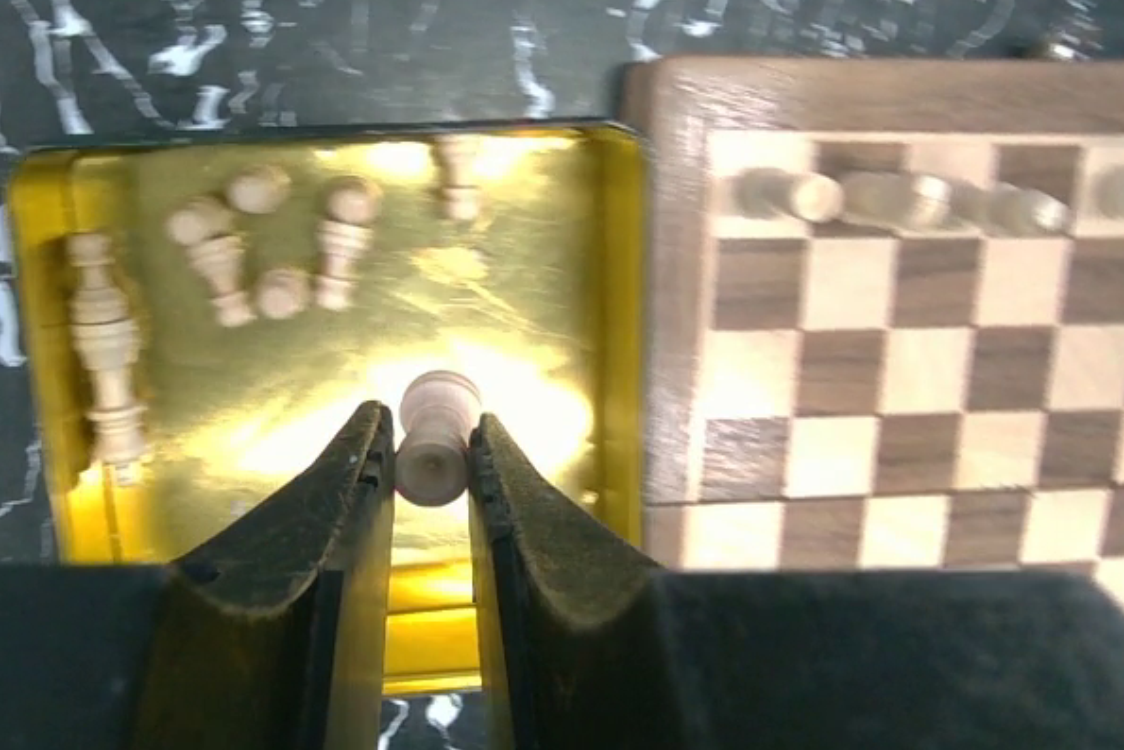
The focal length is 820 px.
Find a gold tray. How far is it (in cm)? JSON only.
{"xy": [499, 299], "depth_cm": 27.3}
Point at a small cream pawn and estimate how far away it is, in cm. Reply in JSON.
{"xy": [777, 195], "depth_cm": 24.1}
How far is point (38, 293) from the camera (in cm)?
22.1
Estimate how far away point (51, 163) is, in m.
0.226
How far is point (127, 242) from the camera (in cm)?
25.8
